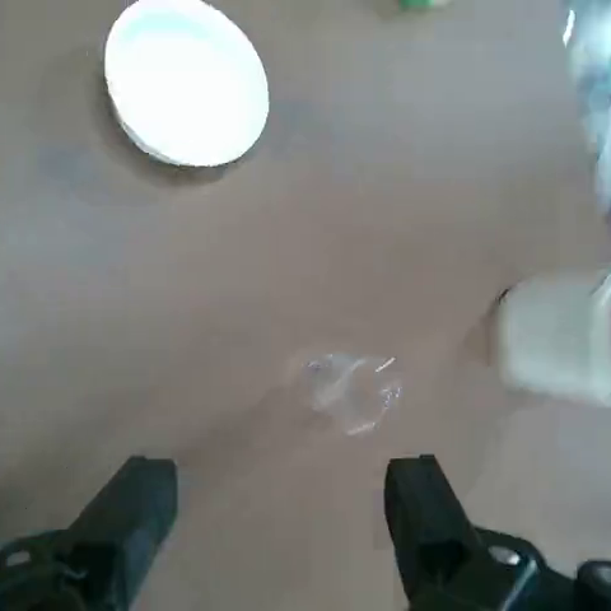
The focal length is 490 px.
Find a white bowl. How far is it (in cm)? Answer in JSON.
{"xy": [186, 77], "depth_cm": 37.2}
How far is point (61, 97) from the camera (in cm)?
34.6
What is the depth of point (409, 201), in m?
0.495
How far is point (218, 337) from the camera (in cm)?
39.8
